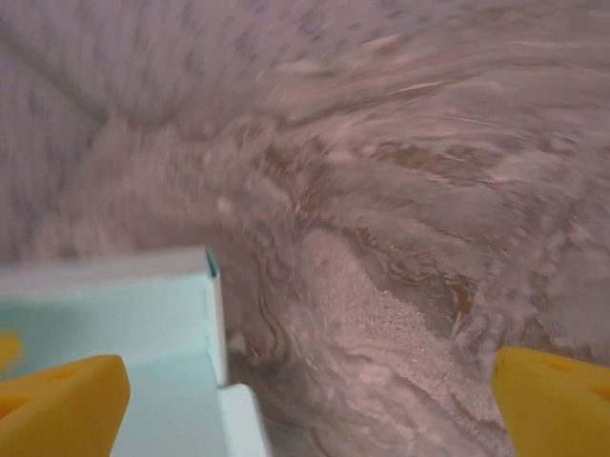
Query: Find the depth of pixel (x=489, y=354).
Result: 247 millimeters
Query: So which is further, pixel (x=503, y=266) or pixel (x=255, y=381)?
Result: pixel (x=255, y=381)
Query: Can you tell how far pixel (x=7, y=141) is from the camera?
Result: 671 millimeters
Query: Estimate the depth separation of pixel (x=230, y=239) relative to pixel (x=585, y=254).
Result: 170 millimeters
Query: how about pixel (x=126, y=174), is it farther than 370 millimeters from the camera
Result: yes
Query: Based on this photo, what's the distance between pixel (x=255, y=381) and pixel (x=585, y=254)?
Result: 267 millimeters
